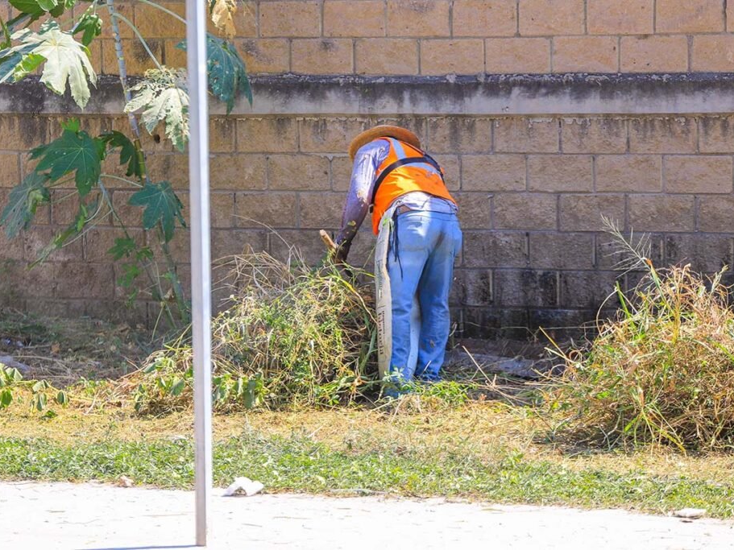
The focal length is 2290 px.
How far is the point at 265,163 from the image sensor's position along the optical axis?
17163 mm

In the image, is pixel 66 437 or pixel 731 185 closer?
pixel 66 437

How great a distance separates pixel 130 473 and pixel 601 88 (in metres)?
6.52

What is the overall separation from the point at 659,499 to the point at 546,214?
7.04m

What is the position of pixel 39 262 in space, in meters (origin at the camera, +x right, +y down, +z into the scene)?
(-2.55, -0.10, 17.88)

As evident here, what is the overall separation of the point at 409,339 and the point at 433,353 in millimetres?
517

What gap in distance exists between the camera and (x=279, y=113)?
1694 cm

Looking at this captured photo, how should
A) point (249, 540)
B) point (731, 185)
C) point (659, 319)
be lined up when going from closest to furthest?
point (249, 540)
point (659, 319)
point (731, 185)

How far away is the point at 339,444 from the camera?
11697mm

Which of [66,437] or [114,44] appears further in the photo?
[114,44]

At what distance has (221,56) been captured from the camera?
610 inches

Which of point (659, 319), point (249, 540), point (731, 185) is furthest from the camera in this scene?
point (731, 185)

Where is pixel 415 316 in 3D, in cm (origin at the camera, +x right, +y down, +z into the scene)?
(29, 26, 1395)

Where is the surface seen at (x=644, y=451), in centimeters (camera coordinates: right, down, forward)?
(137, 87, 1127)

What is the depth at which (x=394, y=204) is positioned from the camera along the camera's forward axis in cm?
1344

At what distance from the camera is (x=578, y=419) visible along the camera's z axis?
11.9m

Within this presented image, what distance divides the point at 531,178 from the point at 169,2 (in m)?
3.17

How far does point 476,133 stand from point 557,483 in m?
6.76

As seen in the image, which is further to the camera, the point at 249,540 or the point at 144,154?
the point at 144,154

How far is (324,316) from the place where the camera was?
13877 millimetres

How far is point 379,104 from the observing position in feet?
54.6

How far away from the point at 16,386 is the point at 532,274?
4.26 meters

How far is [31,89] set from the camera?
58.2ft
